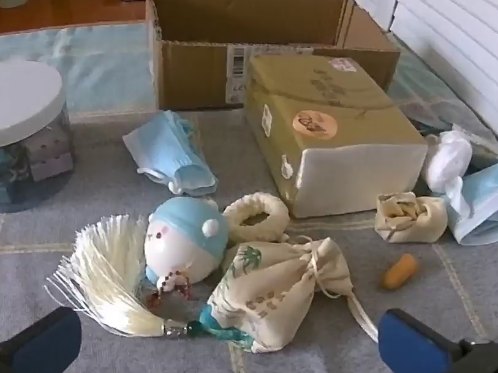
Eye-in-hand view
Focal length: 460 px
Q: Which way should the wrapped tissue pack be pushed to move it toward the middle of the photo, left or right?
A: Left
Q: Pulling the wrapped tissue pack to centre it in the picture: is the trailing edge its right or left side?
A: Right
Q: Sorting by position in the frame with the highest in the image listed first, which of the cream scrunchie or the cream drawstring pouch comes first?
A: The cream scrunchie
